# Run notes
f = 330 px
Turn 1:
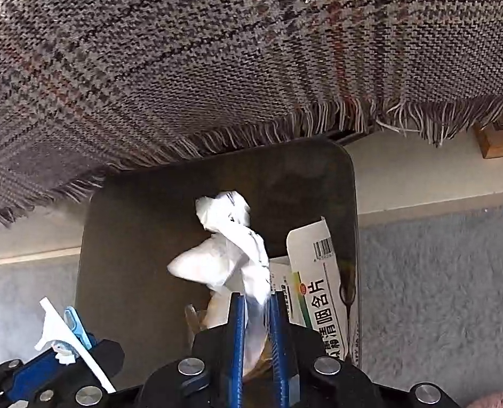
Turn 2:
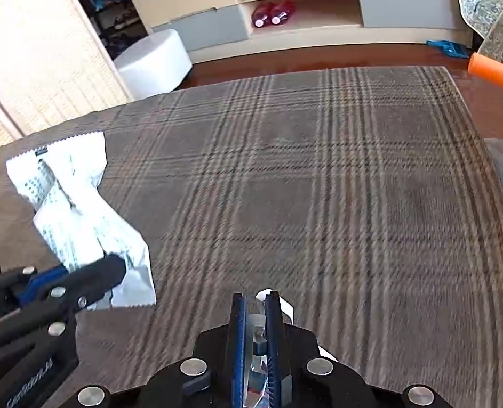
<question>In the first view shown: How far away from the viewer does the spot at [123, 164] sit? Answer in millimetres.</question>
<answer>195 mm</answer>
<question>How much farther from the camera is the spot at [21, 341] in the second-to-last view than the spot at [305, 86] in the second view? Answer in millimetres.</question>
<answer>129 mm</answer>
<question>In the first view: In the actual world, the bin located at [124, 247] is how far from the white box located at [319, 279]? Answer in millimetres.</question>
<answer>126 mm</answer>
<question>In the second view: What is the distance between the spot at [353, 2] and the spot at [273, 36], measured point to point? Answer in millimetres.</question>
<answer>439 mm</answer>
